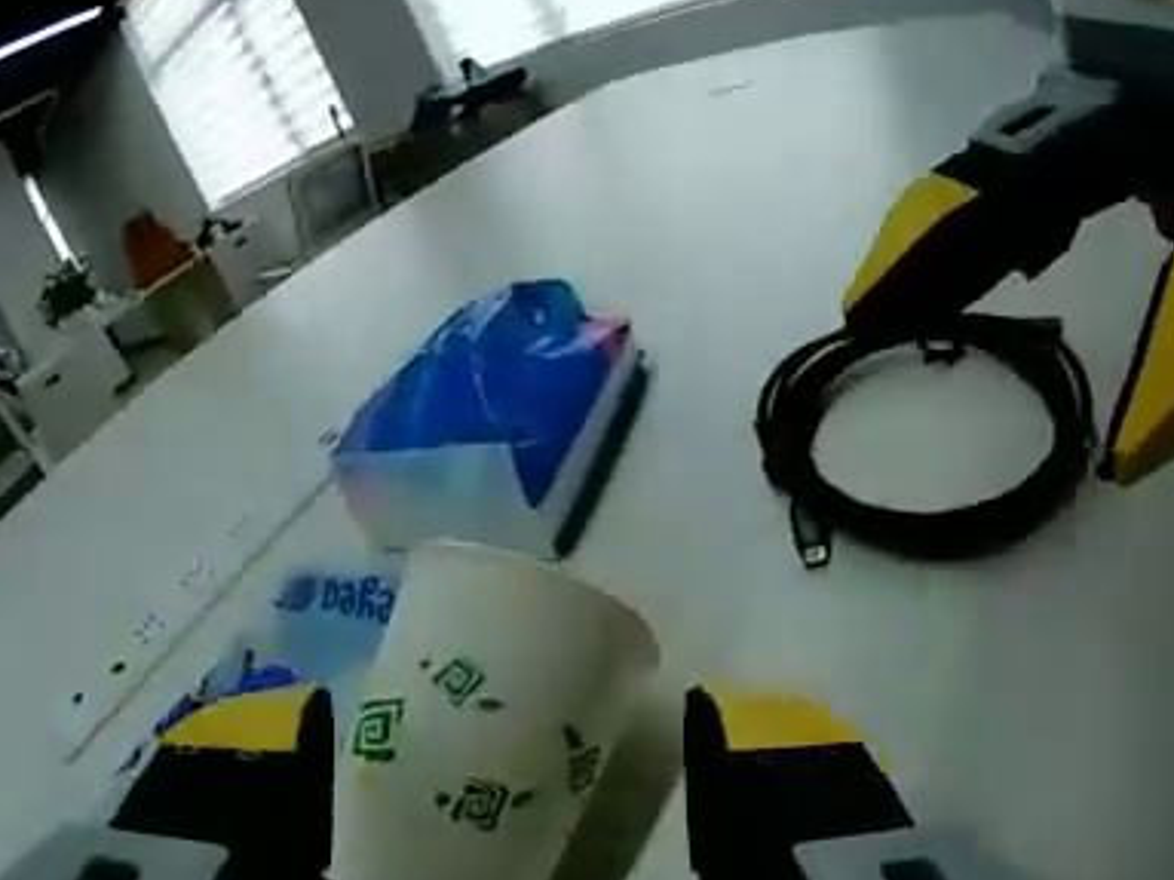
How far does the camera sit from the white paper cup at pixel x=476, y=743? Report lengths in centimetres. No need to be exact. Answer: 12 centimetres
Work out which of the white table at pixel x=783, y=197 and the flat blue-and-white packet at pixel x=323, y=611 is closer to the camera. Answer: the flat blue-and-white packet
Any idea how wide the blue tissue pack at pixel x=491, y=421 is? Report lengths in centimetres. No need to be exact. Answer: 9 centimetres
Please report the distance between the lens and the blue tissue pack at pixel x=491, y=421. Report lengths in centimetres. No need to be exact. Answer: 24 centimetres
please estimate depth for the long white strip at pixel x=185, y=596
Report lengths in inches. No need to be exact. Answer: 12 inches
